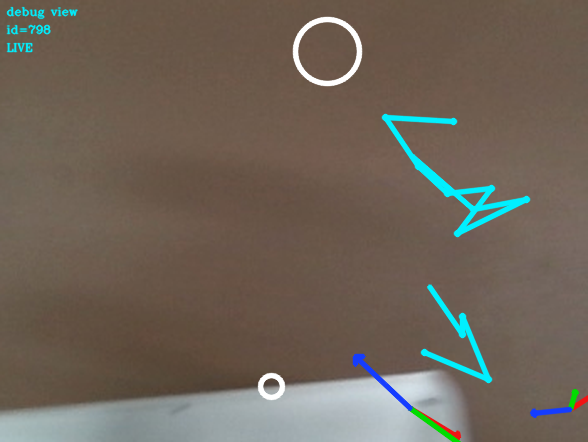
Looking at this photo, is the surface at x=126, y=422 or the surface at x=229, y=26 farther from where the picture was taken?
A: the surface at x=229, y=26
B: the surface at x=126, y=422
A: the surface at x=229, y=26

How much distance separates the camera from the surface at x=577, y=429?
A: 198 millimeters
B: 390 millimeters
B: 390 millimeters

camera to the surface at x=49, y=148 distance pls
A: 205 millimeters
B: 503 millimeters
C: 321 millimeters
B: 503 millimeters

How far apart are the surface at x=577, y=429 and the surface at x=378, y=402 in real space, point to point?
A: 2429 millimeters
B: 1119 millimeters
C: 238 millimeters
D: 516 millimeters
C: 238 millimeters

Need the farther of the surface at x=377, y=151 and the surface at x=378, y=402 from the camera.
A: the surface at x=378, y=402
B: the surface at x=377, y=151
B: the surface at x=377, y=151

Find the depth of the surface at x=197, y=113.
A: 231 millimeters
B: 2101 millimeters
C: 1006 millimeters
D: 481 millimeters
D: 481 millimeters

